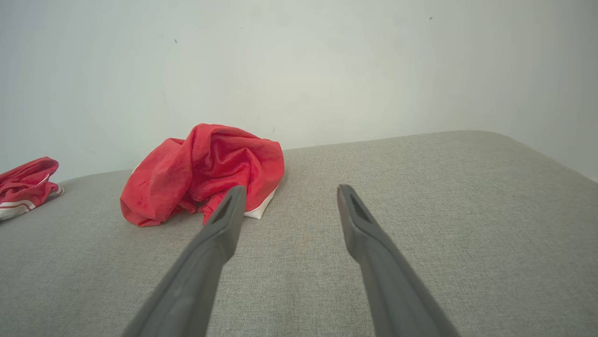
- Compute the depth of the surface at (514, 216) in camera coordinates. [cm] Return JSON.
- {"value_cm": 22.9}
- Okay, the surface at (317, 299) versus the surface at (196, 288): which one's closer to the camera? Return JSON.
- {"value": "surface at (196, 288)"}
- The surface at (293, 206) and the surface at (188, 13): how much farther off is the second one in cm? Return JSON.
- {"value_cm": 21.5}
